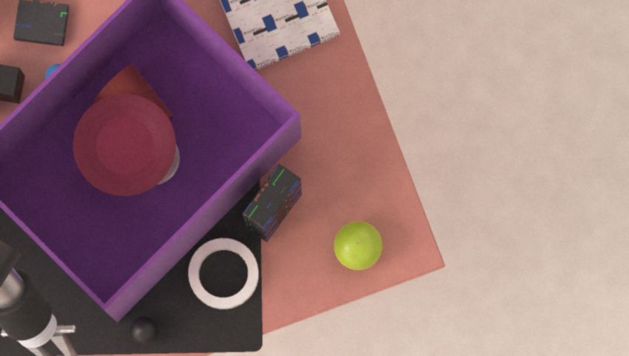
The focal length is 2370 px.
> Guess how far the plate at (124,144) is from the lens.
356 centimeters.
> Estimate the camera's range to the spot at (179,113).
366 centimeters.
> Does the spot at (357,11) lie farther from the camera than the spot at (135,81)? Return a boolean.
True
> closest to cam between the spot at (374,10) and the spot at (288,179)?
The spot at (288,179).
